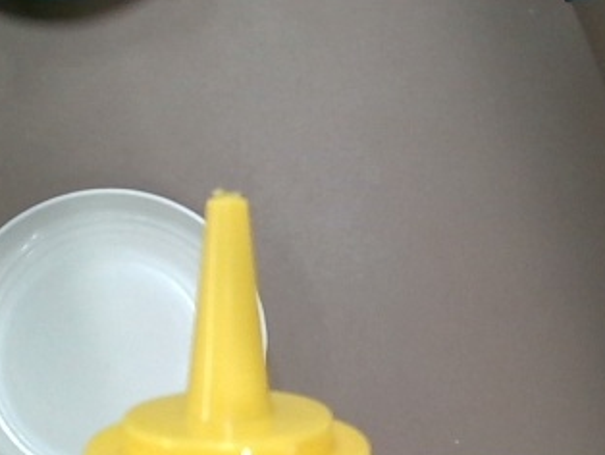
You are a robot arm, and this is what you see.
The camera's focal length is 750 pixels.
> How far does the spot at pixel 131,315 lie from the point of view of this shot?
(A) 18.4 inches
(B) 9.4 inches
(A)
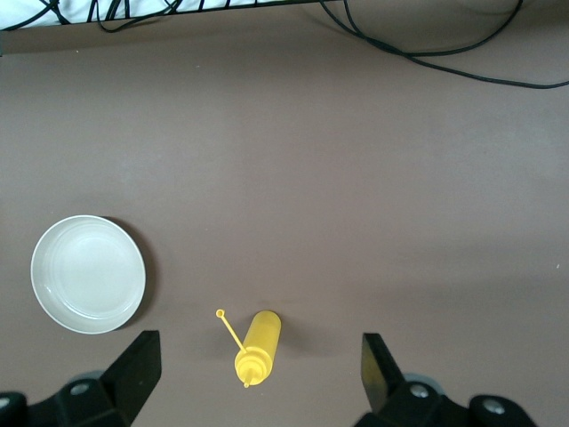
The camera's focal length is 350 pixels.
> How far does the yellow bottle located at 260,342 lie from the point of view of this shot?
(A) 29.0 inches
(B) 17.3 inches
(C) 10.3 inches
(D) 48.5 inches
(B)
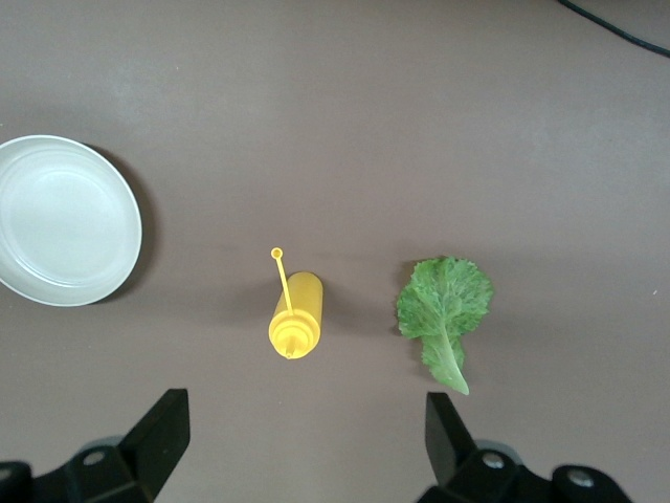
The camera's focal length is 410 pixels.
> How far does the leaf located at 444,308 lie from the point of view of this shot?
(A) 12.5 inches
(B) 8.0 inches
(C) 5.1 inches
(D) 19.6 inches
(D)
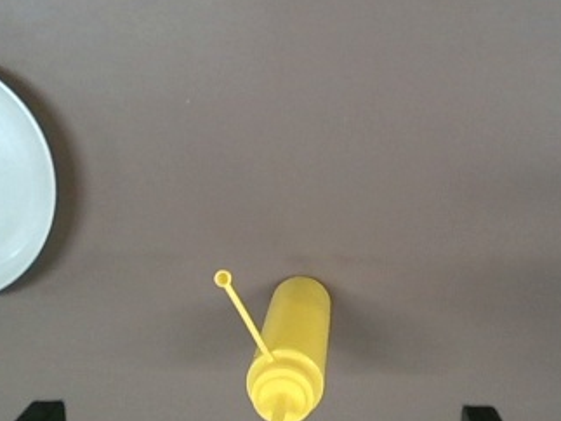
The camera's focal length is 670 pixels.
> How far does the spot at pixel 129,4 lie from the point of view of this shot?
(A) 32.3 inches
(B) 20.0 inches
(B)
